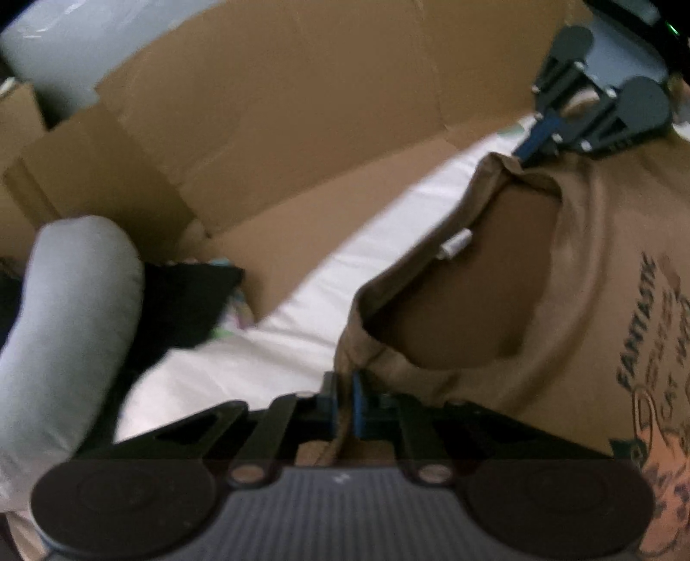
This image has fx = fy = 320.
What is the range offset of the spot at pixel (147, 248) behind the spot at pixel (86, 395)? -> 6.7 inches
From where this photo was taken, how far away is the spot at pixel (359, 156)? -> 11.9 inches
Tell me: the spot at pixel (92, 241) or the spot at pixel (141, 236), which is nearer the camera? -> The spot at pixel (92, 241)
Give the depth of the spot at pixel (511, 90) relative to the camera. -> 10.7 inches
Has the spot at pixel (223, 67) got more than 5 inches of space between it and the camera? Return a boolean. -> True
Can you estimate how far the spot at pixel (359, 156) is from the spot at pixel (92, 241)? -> 10.1 inches
